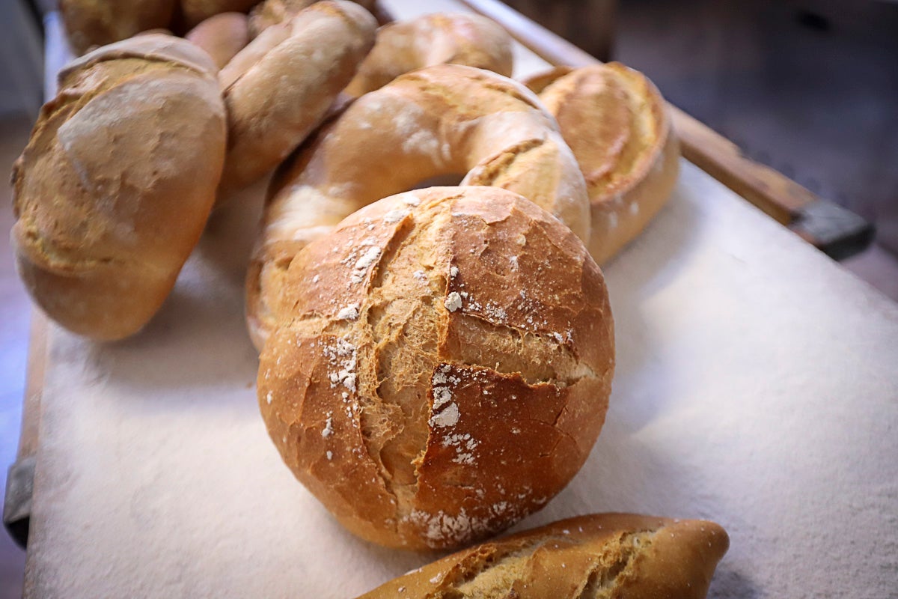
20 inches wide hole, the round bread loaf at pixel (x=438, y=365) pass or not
Yep.
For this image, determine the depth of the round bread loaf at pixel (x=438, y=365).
Estimated at 436 millimeters.
